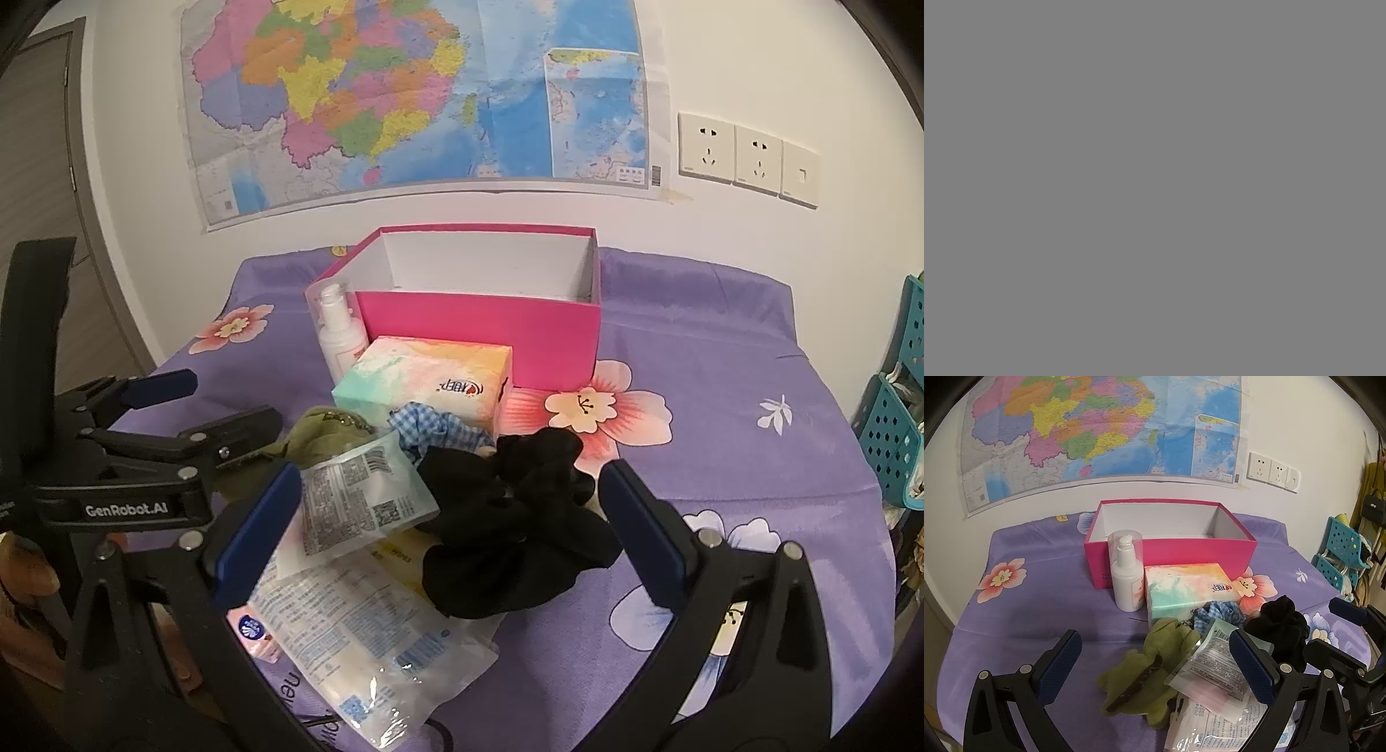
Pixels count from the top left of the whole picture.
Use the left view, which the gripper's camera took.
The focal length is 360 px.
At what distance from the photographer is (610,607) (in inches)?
6.20

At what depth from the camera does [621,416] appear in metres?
0.280

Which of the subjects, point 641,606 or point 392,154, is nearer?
point 641,606

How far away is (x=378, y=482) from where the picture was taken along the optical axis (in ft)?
0.606

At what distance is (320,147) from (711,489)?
67.2 centimetres

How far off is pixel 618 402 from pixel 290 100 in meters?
0.661

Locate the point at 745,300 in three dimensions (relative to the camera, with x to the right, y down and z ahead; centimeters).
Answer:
(42.4, -9.3, 37.3)

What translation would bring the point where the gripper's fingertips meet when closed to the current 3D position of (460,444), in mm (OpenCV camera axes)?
(6, 14, 98)

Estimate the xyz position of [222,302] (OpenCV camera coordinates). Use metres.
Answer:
(-0.610, -0.171, 0.801)

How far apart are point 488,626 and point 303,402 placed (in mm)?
273

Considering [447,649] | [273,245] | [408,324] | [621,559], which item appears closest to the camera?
[447,649]

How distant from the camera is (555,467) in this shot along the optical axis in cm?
15.7

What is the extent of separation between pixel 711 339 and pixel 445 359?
1.148 ft

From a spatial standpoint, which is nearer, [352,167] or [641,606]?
[641,606]

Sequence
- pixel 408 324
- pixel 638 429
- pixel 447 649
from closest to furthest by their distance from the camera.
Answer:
pixel 447 649 → pixel 638 429 → pixel 408 324

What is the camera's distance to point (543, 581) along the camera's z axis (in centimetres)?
13.6

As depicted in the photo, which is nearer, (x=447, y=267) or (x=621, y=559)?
(x=621, y=559)

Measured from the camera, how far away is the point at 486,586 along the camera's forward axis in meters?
0.137

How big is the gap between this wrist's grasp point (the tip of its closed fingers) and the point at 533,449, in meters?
0.061

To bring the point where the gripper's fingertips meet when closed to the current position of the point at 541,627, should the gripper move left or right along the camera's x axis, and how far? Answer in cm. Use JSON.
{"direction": "right", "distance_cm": 5.2}

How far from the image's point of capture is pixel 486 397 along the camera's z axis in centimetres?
24.6

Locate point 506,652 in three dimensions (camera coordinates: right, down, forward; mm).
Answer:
(31, 158, 148)

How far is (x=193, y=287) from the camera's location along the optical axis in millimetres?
815

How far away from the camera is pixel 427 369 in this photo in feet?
0.895

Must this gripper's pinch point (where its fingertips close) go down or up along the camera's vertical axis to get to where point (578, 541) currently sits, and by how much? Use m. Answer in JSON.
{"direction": "down", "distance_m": 0.044}

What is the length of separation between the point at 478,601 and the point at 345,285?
26.1 cm

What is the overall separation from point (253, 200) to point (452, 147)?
1.399 feet
